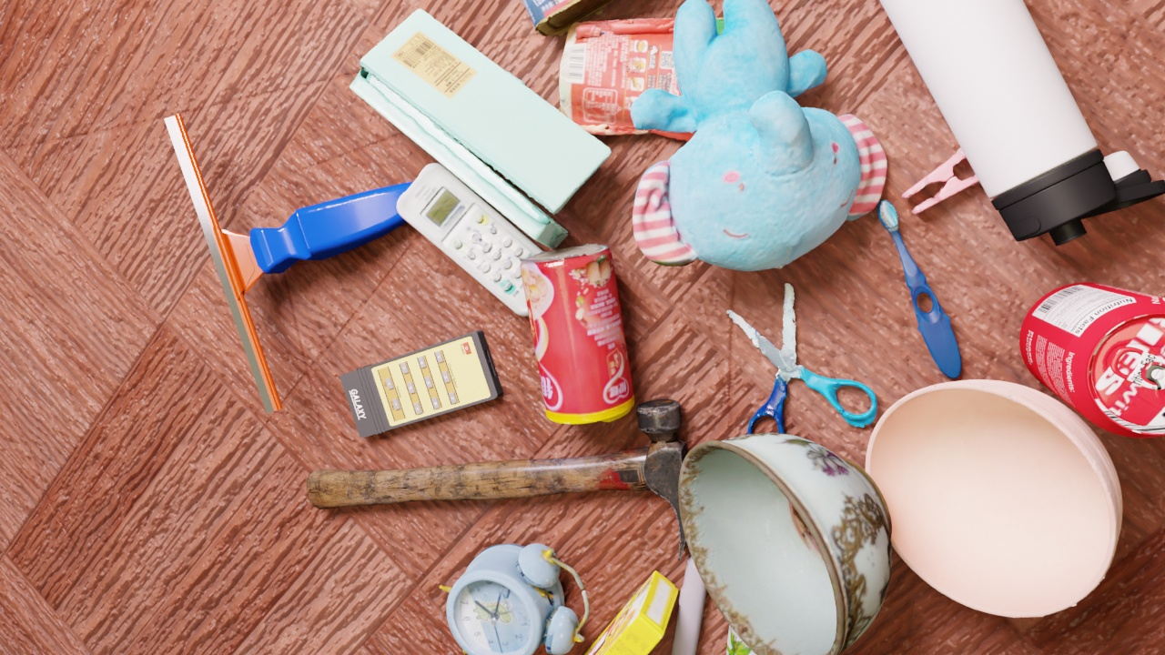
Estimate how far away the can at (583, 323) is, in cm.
60.7
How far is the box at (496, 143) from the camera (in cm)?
61.4
